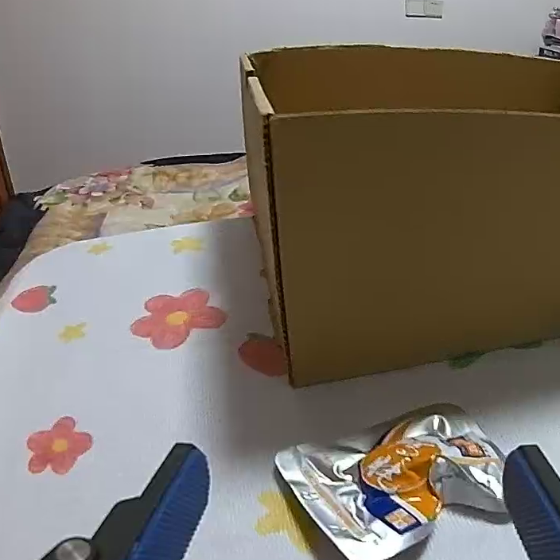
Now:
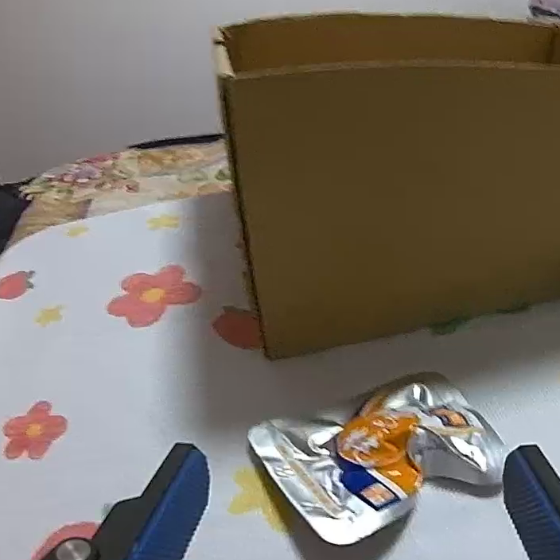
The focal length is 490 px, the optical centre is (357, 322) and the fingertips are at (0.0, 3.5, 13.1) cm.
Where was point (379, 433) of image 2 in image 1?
[401, 461]
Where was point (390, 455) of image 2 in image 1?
[411, 482]
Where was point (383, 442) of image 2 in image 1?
[405, 470]
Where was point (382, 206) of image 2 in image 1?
[409, 245]
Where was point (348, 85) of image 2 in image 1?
[385, 131]
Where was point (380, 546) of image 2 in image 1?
out of view
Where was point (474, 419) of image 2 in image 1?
[490, 450]
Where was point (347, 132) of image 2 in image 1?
[381, 174]
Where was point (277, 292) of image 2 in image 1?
[304, 322]
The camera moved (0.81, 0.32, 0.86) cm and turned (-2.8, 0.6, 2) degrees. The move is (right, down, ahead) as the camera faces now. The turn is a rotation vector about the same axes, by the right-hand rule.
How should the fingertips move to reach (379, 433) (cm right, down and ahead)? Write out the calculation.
Same point in image 1: (401, 461)
Lens distortion: small
Corrected for the turn = (401, 461) rotated by (2.8, -0.6, -2) degrees = (400, 434)
Shift in x = 400 − 379 = 21 px
Pixels from centre = 400 − 357 = 43 px
Depth = (focal length × move right − pixels from centre × move ahead) / shift = (490 × 0.81 − 43 × 0.86) / 21 = (396.9 − 36.98) / 21 = 359.92 / 21 = 17.1 cm
Right of the camera = (x − centre x) × depth / focal length = (379 − 357) × 17.1 / 490 = 0.8 cm
Down from the camera = (y − centre y) × depth / focal length = (433 − 322) × 17.1 / 490 = 3.9 cm
From the fingertips = (right, down, depth) − fingertips = (0.8, 3.9, 17.1) − (0.0, 3.5, 13.1) = (0.8, 0.4, 4.0) cm
Would closing now pinch that exact spot? no
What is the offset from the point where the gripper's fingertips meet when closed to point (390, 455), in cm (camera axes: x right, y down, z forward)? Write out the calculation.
Same point in image 1: (411, 482)
Lens distortion: too large to triangulate
Depth ≈ 15.7 cm
Right of the camera = (x − centre x) × depth / focal length = (390 − 357) × 15.7 / 490 = 1.1 cm
Down from the camera = (y − centre y) × depth / focal length = (455 − 322) × 15.7 / 490 = 4.3 cm
From the fingertips = (right, down, depth) − fingertips = (1.1, 4.3, 15.7) − (0.0, 3.5, 13.1) = (1.1, 0.8, 2.6) cm
Would closing now pinch that exact spot? no
